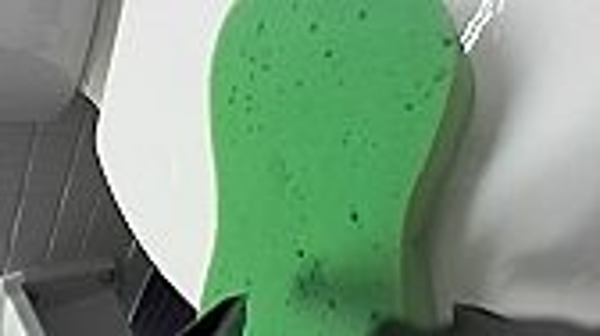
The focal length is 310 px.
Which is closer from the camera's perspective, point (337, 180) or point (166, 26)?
point (337, 180)

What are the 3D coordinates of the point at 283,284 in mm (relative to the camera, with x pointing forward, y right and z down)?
(142, -3, 52)

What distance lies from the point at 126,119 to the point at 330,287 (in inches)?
11.22

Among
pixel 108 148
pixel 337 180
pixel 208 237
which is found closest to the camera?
pixel 337 180

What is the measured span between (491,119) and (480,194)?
36 millimetres

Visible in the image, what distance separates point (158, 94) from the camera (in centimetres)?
28.9

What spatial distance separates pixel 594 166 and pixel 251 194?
146 millimetres

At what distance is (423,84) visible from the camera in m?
0.105

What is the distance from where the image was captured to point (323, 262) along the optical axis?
0.131 m

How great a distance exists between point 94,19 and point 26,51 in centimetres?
8.8

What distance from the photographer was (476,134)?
5.88 inches

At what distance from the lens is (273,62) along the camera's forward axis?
13.9 centimetres

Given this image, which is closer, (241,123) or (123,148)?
(241,123)

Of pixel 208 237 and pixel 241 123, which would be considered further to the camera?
pixel 208 237

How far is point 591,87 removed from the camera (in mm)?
126

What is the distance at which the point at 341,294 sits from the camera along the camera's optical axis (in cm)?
12.7

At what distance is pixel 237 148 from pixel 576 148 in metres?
0.148

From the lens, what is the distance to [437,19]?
103 millimetres

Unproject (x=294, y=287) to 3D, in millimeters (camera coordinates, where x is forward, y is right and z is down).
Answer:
(139, 1, 52)

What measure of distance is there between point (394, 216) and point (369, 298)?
3.5 centimetres

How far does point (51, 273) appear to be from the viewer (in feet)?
2.619

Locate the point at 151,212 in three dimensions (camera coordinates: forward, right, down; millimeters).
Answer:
(301, -135, 40)

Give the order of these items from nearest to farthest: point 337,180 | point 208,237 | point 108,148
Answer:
point 337,180 < point 208,237 < point 108,148
